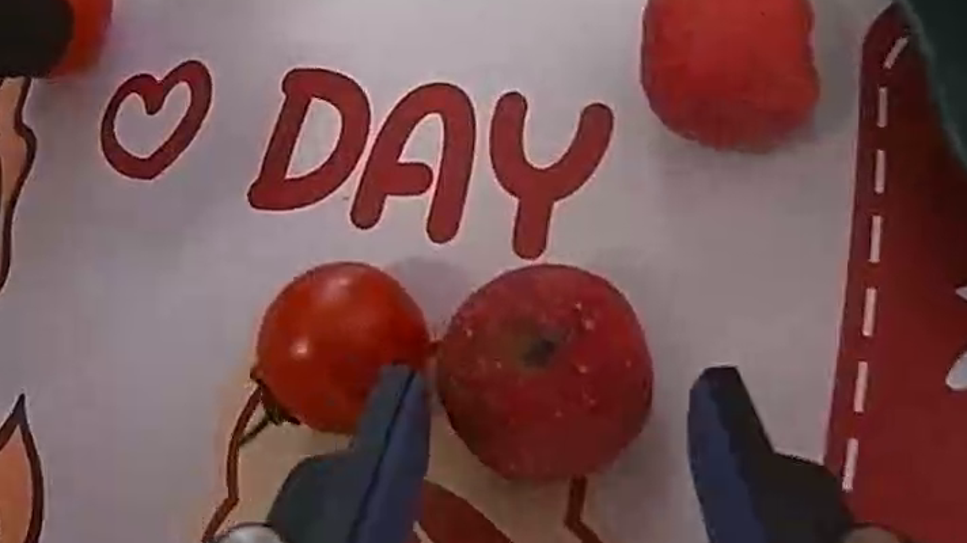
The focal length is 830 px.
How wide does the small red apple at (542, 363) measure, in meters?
0.031 m
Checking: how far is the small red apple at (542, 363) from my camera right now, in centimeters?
It's 11.2 cm away.
